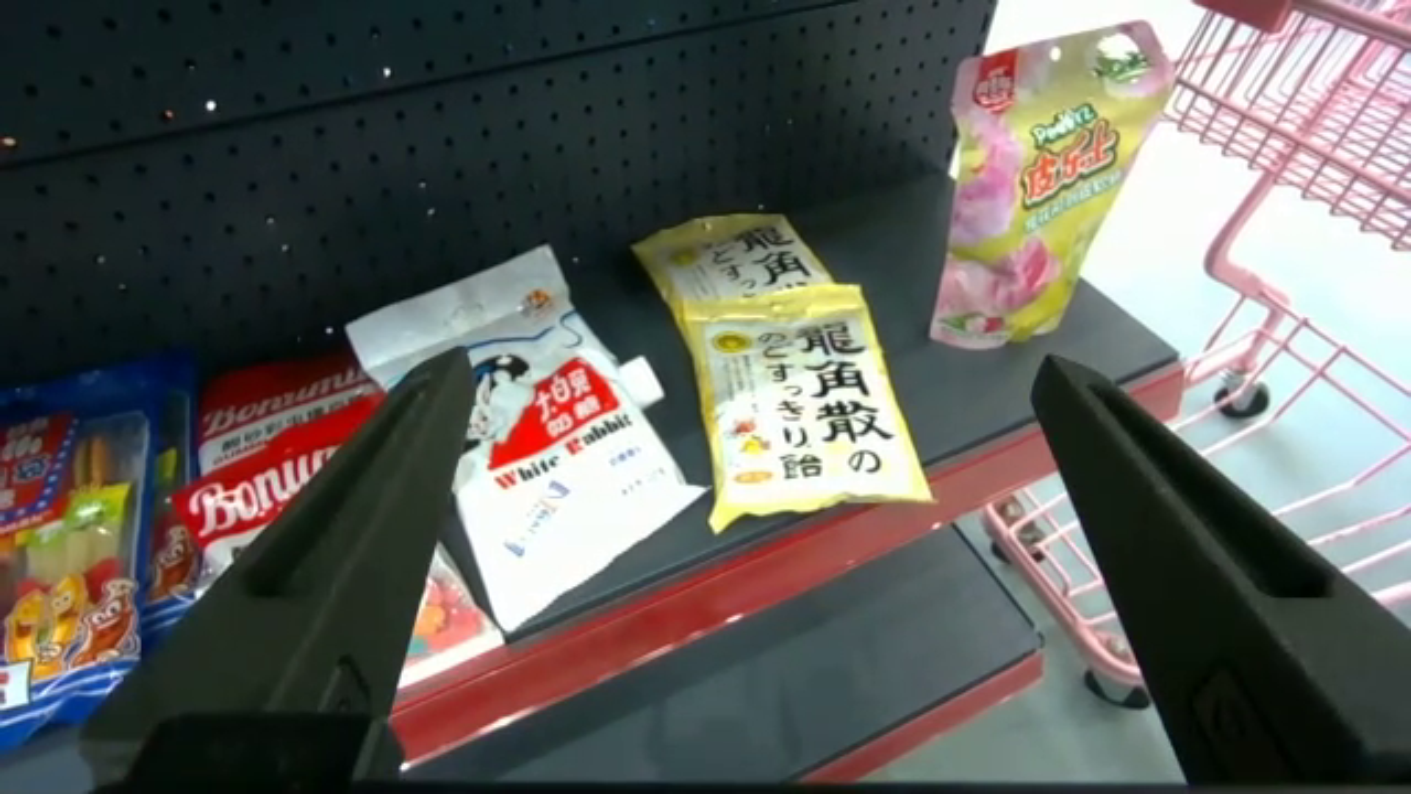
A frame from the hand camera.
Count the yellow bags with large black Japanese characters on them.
Two
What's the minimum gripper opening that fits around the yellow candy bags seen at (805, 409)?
Somewhere near 11.9 centimetres.
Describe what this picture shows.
Two dark gripper fingers reach toward a store shelf holding colorful bags of candy and snacks, including a White Rabbit bag, with a pink shopping cart on the right.
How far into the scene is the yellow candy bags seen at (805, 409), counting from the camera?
It's roughly 45.2 centimetres from the lens.
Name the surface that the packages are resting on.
A dark store shelf with a red front edge
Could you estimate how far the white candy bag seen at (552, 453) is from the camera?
Close to 41.3 centimetres.
